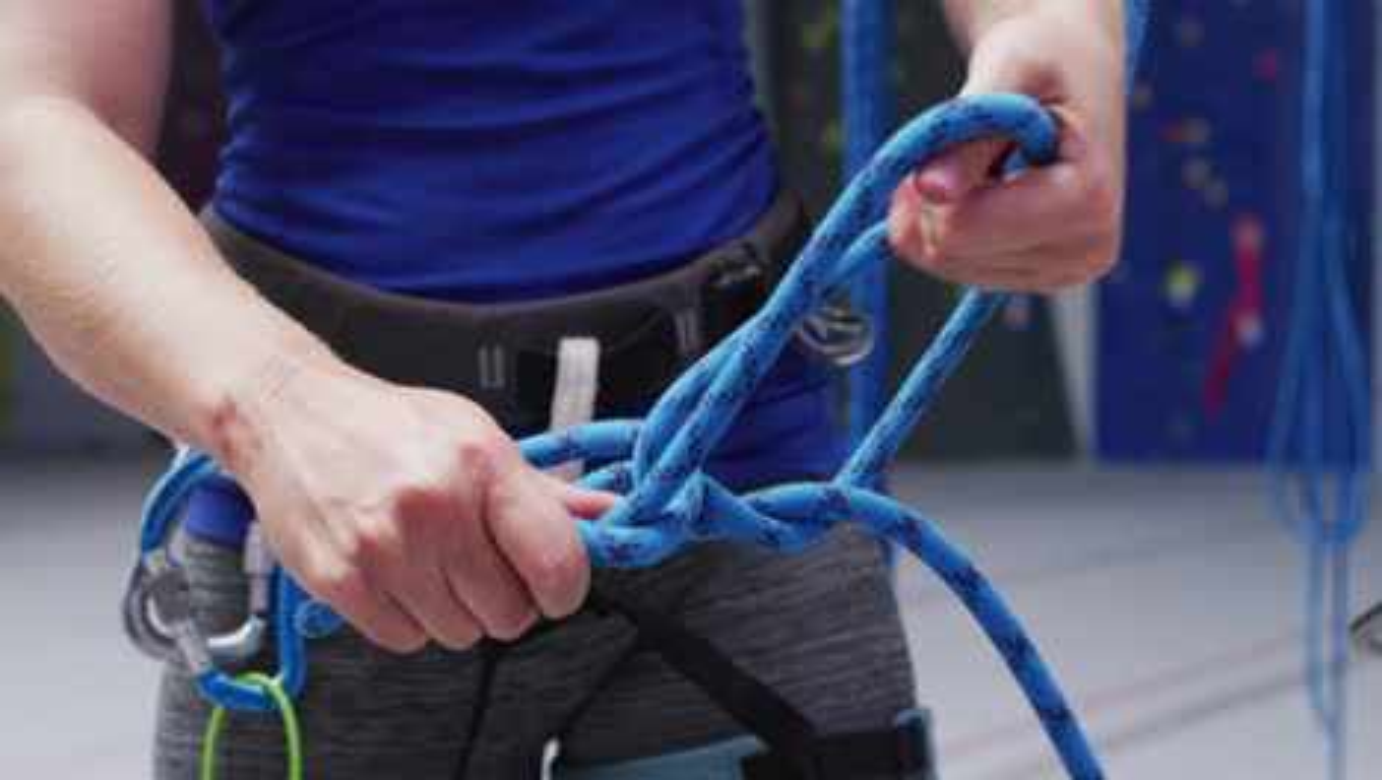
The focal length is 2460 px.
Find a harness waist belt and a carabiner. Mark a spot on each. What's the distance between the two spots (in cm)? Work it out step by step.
Harness waist belt: at (533, 332), depth ≈ 109.6 cm
Carabiner: at (178, 618), depth ≈ 107.9 cm
Difference across the image ≈ 19.9 cm
Depth difference = 109.6 - 107.9 = 1.7 cm
Straight-line distance = √(difference across the image² + depth difference²) = √(19.9² + 1.7²) = 20.0 cm
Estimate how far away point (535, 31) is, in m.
1.14
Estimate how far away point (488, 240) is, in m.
1.13
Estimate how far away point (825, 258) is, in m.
0.82
